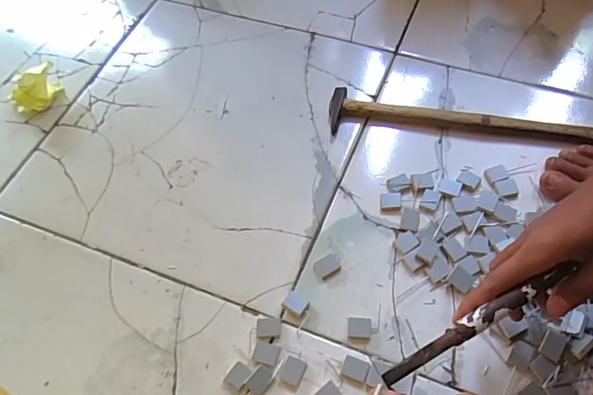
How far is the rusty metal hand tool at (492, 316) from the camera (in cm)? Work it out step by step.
Opposite edges: (382, 380), (575, 260)
Physical span across the view ≈ 17.4 cm
Span in pixels = √((575 - 382)² + (380 - 260)²) = 227 px
Focal length ≈ 440 px
Distance from the camera = focal length · physical span / span in pixels = 440 · 17.4 / 227 = 33.7 cm
